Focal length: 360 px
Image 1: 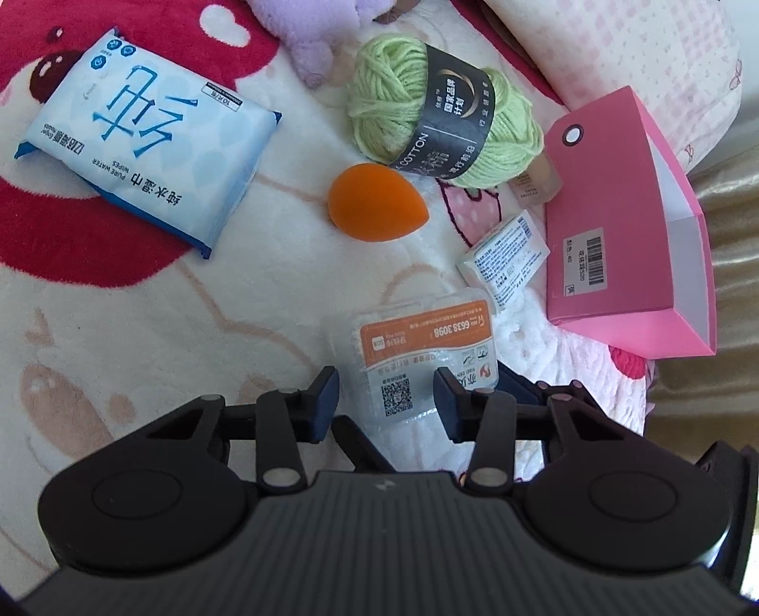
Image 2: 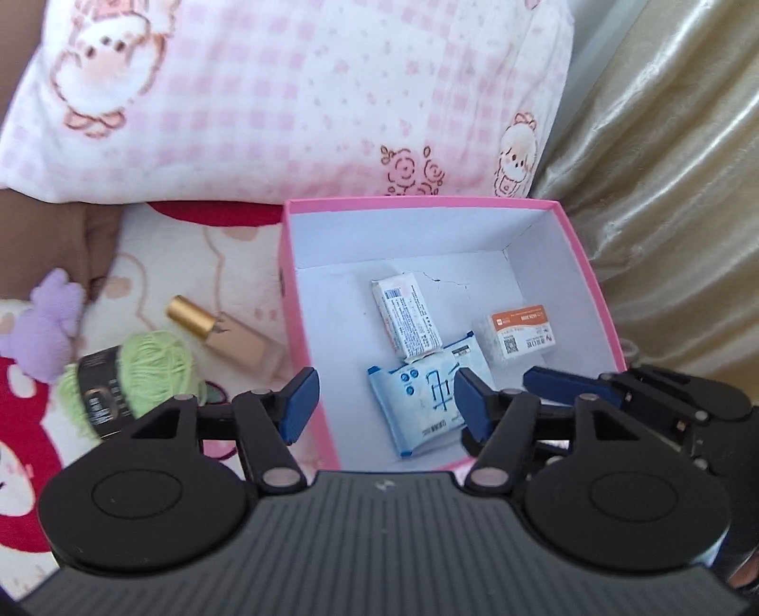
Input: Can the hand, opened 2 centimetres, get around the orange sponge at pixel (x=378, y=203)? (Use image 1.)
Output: Nope.
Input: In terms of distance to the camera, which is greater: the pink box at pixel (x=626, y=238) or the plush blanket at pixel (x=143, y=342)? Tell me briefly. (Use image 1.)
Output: The pink box is the more distant one.
